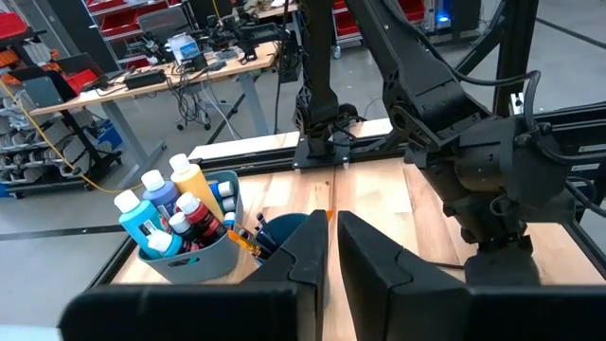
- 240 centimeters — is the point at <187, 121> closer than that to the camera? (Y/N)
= N
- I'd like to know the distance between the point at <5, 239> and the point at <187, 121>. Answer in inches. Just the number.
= 73.2
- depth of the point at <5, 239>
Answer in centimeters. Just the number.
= 232.6
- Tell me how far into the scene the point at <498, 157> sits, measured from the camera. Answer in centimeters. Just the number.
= 25.6
